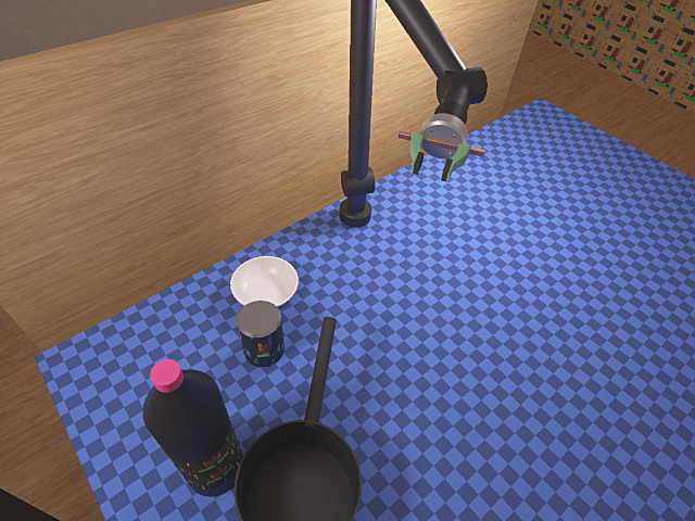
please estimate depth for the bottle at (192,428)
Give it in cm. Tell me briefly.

The bottle at (192,428) sits about 52.0 centimeters away.

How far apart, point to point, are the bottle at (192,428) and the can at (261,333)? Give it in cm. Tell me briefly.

My estimate is 24.7 centimeters.

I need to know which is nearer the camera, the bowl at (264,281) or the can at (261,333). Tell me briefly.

The can, by the look of it.

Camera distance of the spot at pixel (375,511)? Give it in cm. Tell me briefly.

It's 69.3 centimeters away.

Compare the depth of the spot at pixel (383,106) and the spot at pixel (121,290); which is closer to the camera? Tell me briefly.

The spot at pixel (121,290) is closest.

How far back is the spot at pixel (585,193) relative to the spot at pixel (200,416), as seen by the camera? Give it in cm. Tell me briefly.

It's 67.0 centimeters deeper.

